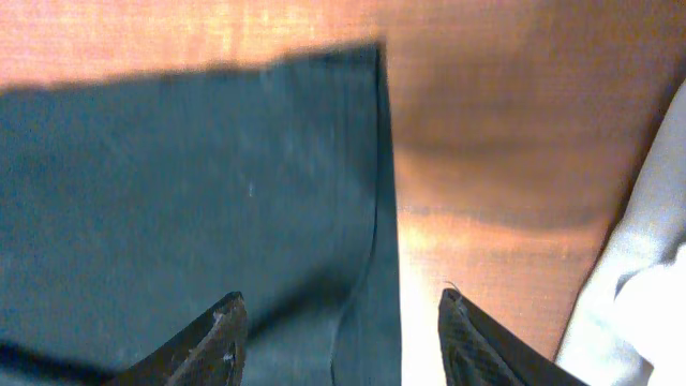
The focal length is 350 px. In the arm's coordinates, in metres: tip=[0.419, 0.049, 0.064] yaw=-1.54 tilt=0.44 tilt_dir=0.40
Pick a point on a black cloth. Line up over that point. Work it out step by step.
Black cloth: pixel (196, 183)
Spot straight below the gripper: (366, 260)
Gap right in the picture ≈ -0.089 m
Gap up in the picture ≈ 0.037 m
Picture right, in the arm's axes = (cos(yaw), sin(yaw)) = (cos(-1.54), sin(-1.54)) = (0.031, -1.000)
Picture up, in the arm's axes = (-sin(yaw), cos(yaw)) = (1.000, 0.031)
Move = gap right * picture right + gap up * picture up = -0.089 * (0.031, -1.000) + 0.037 * (1.000, 0.031) = (0.034, 0.090) m
Goal = tip + move = (0.419, 0.049) + (0.034, 0.090) = (0.453, 0.139) m
Distance to move = sqrt(0.034^2 + 0.090^2) = 0.096 m
Already lined up (within 0.02 m)? 0.096 >= 0.02, so no
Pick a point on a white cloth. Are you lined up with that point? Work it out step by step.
White cloth: pixel (625, 336)
Spot straight below the gripper: (366, 260)
Gap right in the picture ≈ 0.107 m
Gap up in the picture ≈ -0.024 m
Picture right, in the arm's axes = (cos(yaw), sin(yaw)) = (cos(-1.54), sin(-1.54)) = (0.031, -1.000)
Picture up, in the arm's axes = (-sin(yaw), cos(yaw)) = (1.000, 0.031)
Move = gap right * picture right + gap up * picture up = 0.107 * (0.031, -1.000) + (-0.024) * (1.000, 0.031) = (-0.021, -0.108) m
Goal = tip + move = (0.419, 0.049) + (-0.021, -0.108) = (0.398, -0.059) m
Distance to move = sqrt((-0.021)^2 + (-0.108)^2) = 0.110 m
Lined up (within 0.02 m)? 0.110 >= 0.02, so no
